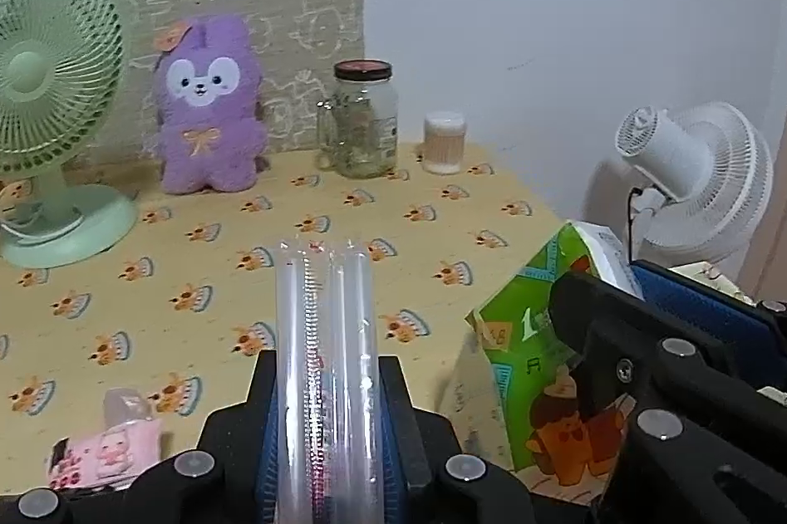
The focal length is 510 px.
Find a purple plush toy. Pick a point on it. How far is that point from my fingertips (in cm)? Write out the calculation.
Where the fingertips would meet: at (322, 369), depth ≈ 13.1 cm
Purple plush toy: at (209, 73), depth ≈ 58.2 cm
Ahead = object depth − fingertip depth = 58.2 − 13.1 = 45.1 cm
Right of the fingertips ≈ -13.6 cm
Down from the fingertips ≈ -22.9 cm
Total distance = √(ahead² + right² + down²) = √(45.1² + (-13.6)² + (-22.9)²) = 52.4 cm
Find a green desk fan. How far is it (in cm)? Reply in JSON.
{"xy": [15, 51], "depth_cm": 34.5}
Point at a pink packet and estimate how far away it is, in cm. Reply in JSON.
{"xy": [111, 459], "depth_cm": 25.8}
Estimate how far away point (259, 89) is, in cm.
61.4
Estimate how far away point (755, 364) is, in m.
0.082
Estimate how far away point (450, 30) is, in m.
0.678
